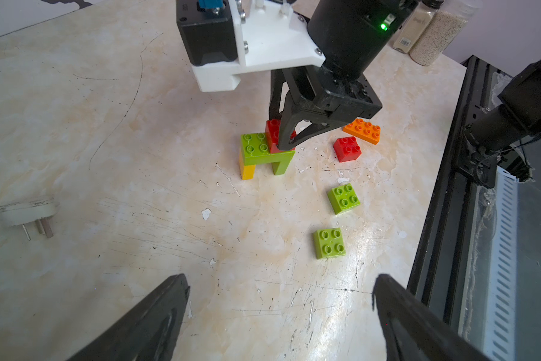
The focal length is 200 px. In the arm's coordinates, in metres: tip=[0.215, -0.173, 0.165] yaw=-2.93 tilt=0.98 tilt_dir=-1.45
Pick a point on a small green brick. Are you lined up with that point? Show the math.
Small green brick: at (329, 245)
Spot straight below the gripper: (258, 289)
Error right in the image ≈ 0.085 m
Error up in the image ≈ 0.044 m
Image right, in the arm's axes = (cos(yaw), sin(yaw)) = (cos(-2.93), sin(-2.93)) = (-0.978, -0.210)
Image up, in the arm's axes = (-sin(yaw), cos(yaw)) = (0.210, -0.978)
Move = error right × image right + error up × image up = 0.085 × (-0.978, -0.210) + 0.044 × (0.210, -0.978) = (-0.074, -0.061) m
New position = tip + move = (0.215, -0.173) + (-0.074, -0.061) = (0.141, -0.234) m
Distance to move = √((-0.074)² + (-0.061)²) = 0.096 m
Lined up (within 0.02 m)? 0.096 ≥ 0.02, so no
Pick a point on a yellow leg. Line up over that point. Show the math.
Yellow leg: at (247, 170)
Spot straight below the gripper: (258, 289)
Error right in the image ≈ -0.021 m
Error up in the image ≈ 0.128 m
Image right, in the arm's axes = (cos(yaw), sin(yaw)) = (cos(-2.93), sin(-2.93)) = (-0.978, -0.210)
Image up, in the arm's axes = (-sin(yaw), cos(yaw)) = (0.210, -0.978)
Move = error right × image right + error up × image up = -0.021 × (-0.978, -0.210) + 0.128 × (0.210, -0.978) = (0.047, -0.121) m
New position = tip + move = (0.215, -0.173) + (0.047, -0.121) = (0.262, -0.294) m
Distance to move = √(0.047² + (-0.121)²) = 0.130 m
Lined up to begin with (within 0.02 m)? 0.130 ≥ 0.02, so no
